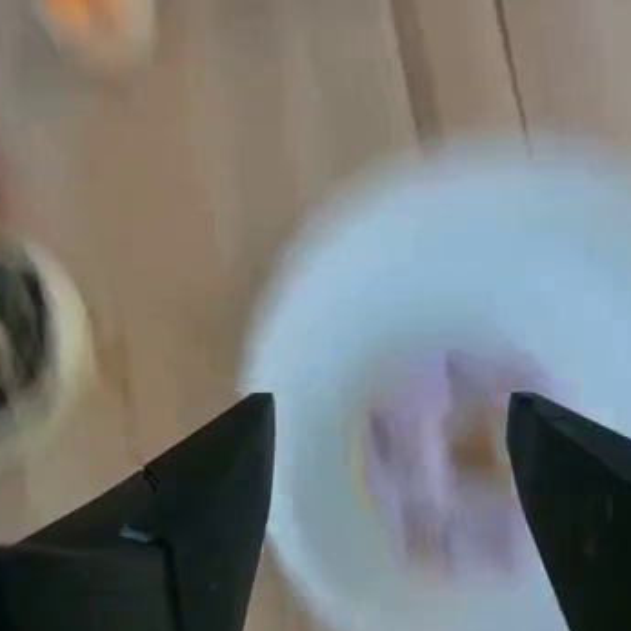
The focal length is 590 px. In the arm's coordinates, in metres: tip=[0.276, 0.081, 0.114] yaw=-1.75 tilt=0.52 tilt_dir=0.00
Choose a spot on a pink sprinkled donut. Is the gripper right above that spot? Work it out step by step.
Pink sprinkled donut: pixel (450, 455)
Spot straight below the gripper: (407, 418)
Error right in the image ≈ 0.017 m
Error up in the image ≈ -0.014 m
Image right, in the arm's axes = (cos(yaw), sin(yaw)) = (cos(-1.75), sin(-1.75)) = (-0.178, -0.984)
Image up, in the arm's axes = (-sin(yaw), cos(yaw)) = (0.984, -0.178)
Move = error right · image right + error up · image up = 0.017 · (-0.178, -0.984) + (-0.014) · (0.984, -0.178) = (-0.017, -0.014) m
Target = tip + move = (0.276, 0.081) + (-0.017, -0.014) = (0.259, 0.067) m
Length of the move = √((-0.017)² + (-0.014)²) = 0.022 m
Lined up (within 0.02 m)? 0.022 ≥ 0.02, so no
